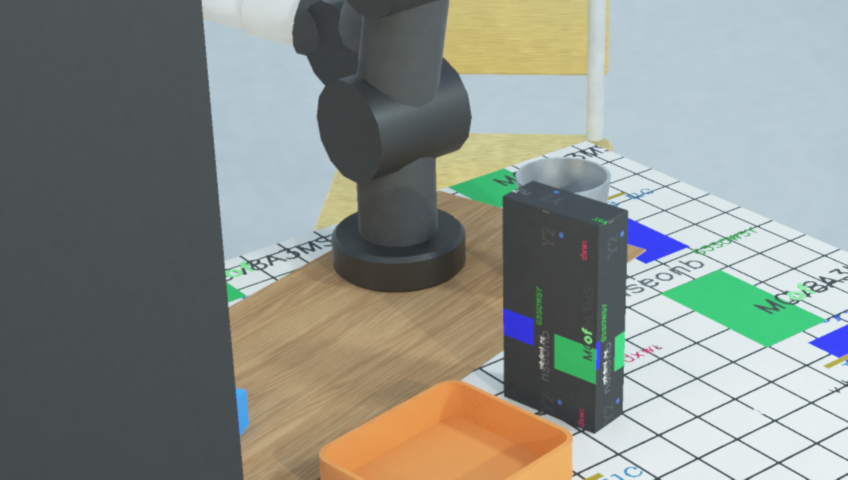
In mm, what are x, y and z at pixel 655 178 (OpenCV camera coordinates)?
(236, -63, 1703)

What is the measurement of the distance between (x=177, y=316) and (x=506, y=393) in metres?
0.416

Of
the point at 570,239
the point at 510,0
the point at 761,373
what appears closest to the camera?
the point at 570,239

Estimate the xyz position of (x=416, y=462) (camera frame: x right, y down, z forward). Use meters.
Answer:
(-0.006, 0.165, 1.236)

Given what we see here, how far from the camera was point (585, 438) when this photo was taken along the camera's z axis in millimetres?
1265

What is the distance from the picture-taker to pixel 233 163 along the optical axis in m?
3.876

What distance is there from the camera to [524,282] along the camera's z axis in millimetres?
1263

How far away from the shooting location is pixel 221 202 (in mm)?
3677

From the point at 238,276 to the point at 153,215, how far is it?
59.5cm

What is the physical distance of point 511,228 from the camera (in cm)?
125.3

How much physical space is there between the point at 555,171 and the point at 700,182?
90.27 inches

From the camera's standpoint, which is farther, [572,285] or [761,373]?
[761,373]

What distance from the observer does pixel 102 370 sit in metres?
0.953

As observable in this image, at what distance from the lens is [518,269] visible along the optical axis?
1.263 m

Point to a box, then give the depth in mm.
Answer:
(564,304), 1243 mm

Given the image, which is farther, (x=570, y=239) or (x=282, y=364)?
(x=282, y=364)

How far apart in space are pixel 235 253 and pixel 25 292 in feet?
8.333

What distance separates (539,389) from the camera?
1.293m
